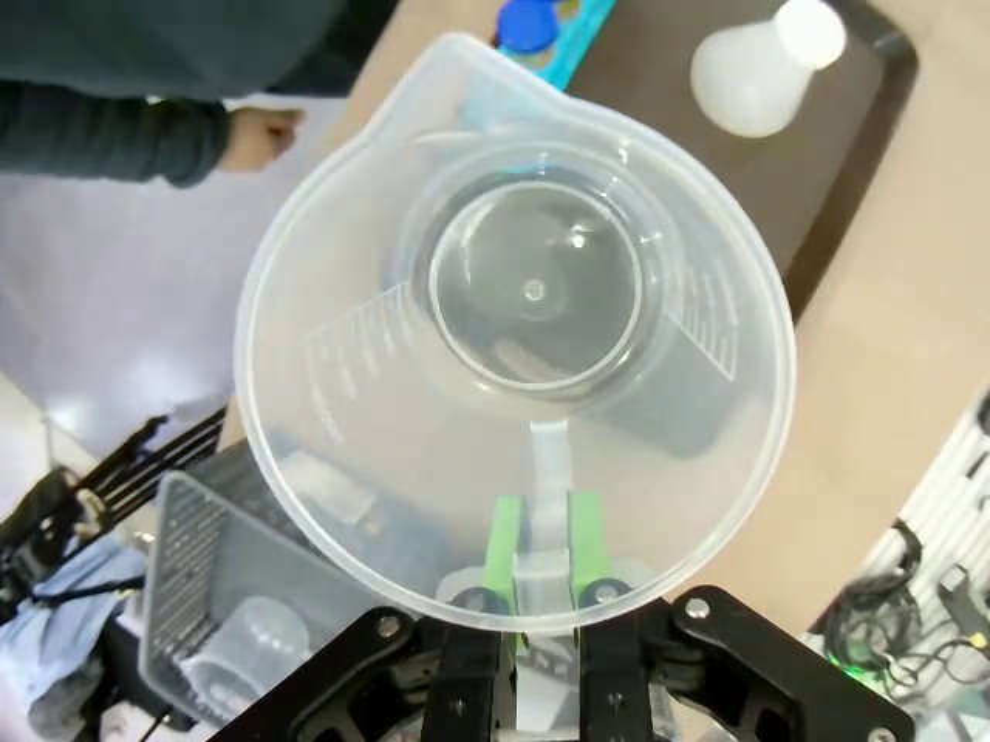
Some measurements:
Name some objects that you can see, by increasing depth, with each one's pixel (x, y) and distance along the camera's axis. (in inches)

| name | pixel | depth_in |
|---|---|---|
| blue-capped bottle | [529, 30] | 10.3 |
| white plastic bottle | [751, 81] | 11.0 |
| turquoise plastic rack | [577, 33] | 12.5 |
| brown tray | [803, 186] | 14.2 |
| clear plastic container | [263, 640] | 18.5 |
| gray plastic basket | [223, 540] | 20.6 |
| black cable | [874, 620] | 22.6 |
| black cable | [51, 602] | 31.1 |

